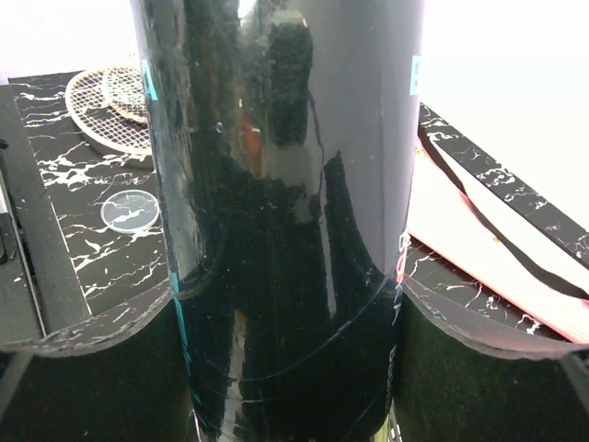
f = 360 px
**What distance is point column 542, row 194 from the camera at? Reply in plain English.**
From the look of it, point column 542, row 194 is 63.8 cm from the camera.

**In terms of depth, which comes first from the camera: point column 554, row 162 or point column 103, row 129? Reply in plain English.**
Between point column 103, row 129 and point column 554, row 162, the nearer to the camera turns out to be point column 103, row 129.

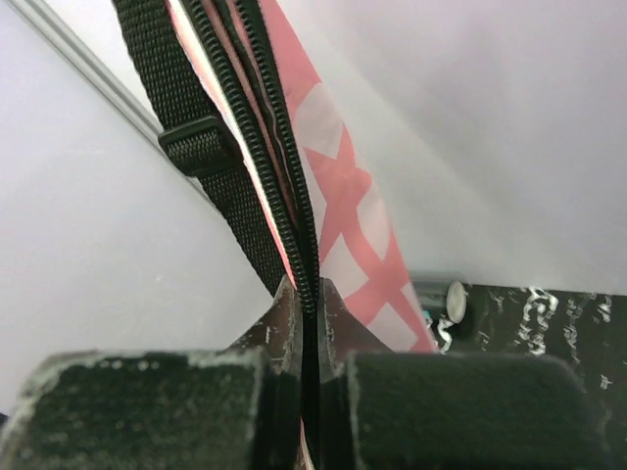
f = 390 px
**What distance is point column 190, row 180 from the camera at? Reply in plain English.**
From the look of it, point column 190, row 180 is 73.4 cm from the camera.

**In terms of depth, which comes first from the camera: point column 524, row 115 or point column 53, row 25? Reply in plain English.**
Between point column 53, row 25 and point column 524, row 115, the nearer to the camera turns out to be point column 524, row 115.

